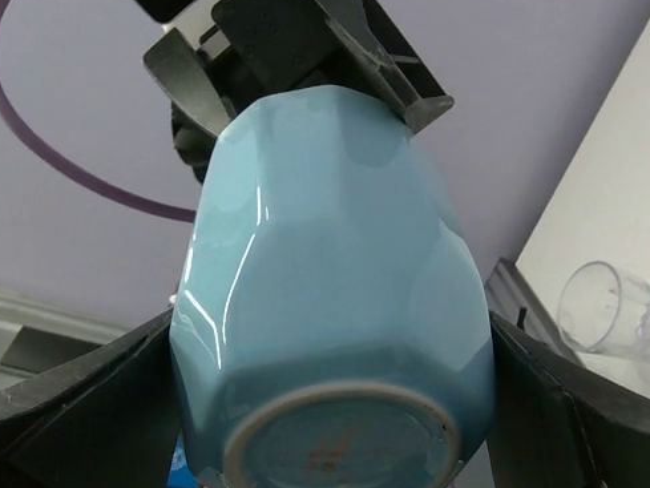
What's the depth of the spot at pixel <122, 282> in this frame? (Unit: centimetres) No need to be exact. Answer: 82 cm
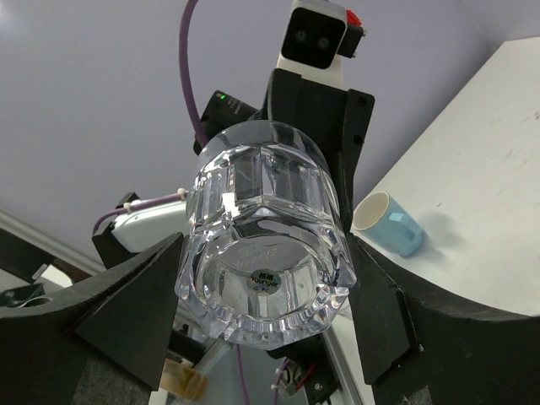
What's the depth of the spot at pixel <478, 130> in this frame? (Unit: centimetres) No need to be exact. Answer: 64 cm
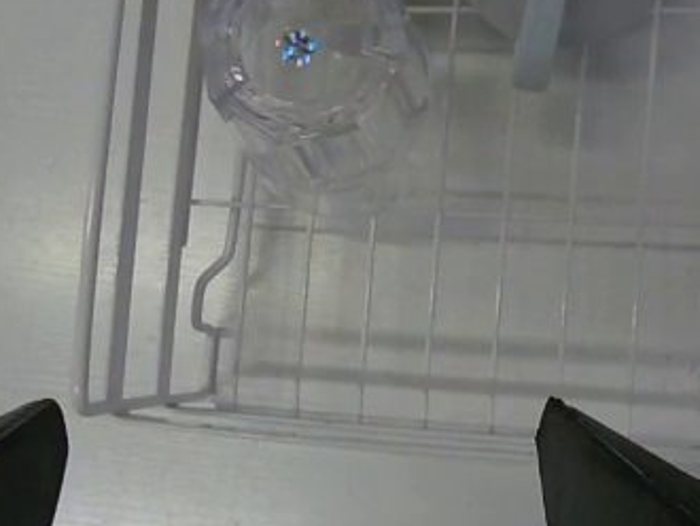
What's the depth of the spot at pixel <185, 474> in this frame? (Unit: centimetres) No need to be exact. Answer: 39 cm
